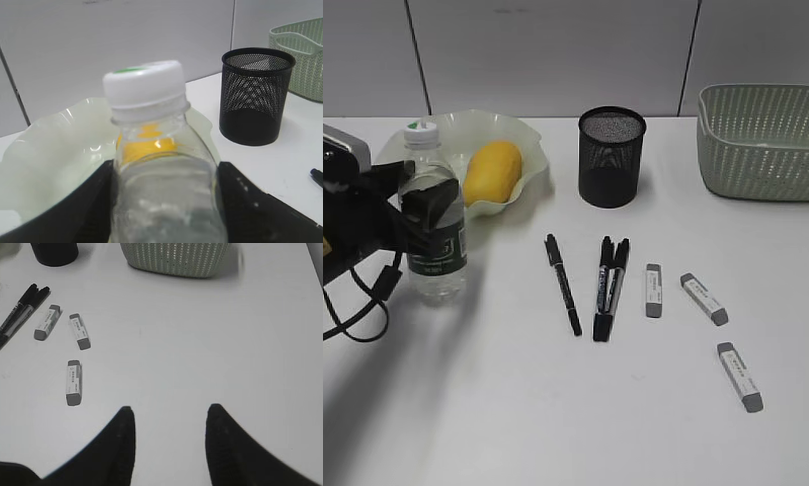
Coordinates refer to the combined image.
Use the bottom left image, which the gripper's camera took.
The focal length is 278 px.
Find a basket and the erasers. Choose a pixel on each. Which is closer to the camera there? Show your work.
Basket: pixel (174, 257), depth ≈ 45.3 cm
Erasers: pixel (74, 382), depth ≈ 35.3 cm
Compare the depths: 35.3 < 45.3
Answer: erasers
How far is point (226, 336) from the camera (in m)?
0.42
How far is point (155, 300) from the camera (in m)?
0.46
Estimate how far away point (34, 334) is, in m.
0.39
